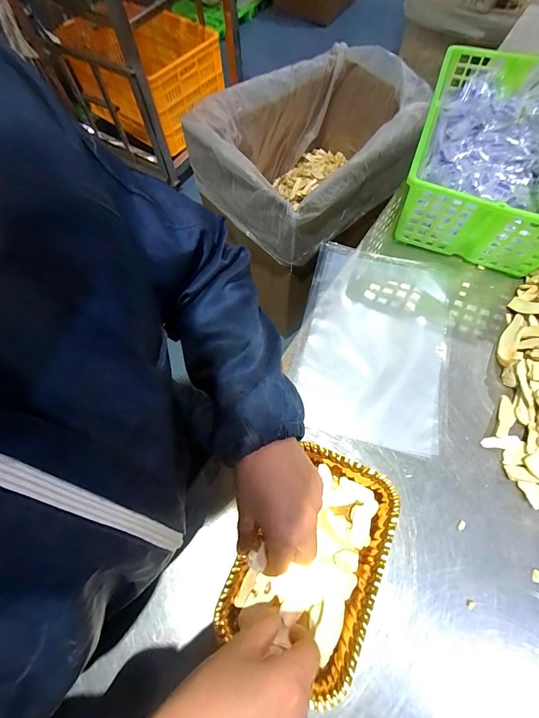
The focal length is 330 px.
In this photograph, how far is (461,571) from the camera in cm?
32.1

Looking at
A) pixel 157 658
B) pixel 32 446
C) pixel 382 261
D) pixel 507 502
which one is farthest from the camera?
pixel 382 261

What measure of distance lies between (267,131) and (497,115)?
622 mm

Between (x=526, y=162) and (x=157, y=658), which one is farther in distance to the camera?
(x=526, y=162)

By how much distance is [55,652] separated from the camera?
0.574 ft

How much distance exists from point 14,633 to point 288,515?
16.6cm

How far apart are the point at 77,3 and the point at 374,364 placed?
1.565 meters

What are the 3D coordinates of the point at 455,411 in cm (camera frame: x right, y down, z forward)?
(21.6, 6.1, 38.3)

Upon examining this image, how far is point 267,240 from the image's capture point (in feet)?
2.741

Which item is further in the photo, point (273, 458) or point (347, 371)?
point (347, 371)

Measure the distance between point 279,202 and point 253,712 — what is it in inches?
30.36

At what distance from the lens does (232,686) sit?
0.682 ft

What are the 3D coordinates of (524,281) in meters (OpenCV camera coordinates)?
(0.349, -0.106, 0.453)

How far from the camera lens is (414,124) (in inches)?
31.97

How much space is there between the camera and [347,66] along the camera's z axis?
0.991 m

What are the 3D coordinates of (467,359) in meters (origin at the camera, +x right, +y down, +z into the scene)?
(0.247, 0.000, 0.412)

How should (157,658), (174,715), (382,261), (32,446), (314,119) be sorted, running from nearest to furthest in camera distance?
(32,446)
(174,715)
(157,658)
(382,261)
(314,119)

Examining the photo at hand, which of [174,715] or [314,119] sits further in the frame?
[314,119]

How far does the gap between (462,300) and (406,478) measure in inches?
10.05

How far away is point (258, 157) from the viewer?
101.3cm

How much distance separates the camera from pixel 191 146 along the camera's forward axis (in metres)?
0.880

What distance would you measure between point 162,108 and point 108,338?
65.83 inches

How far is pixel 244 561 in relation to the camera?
30.6 centimetres
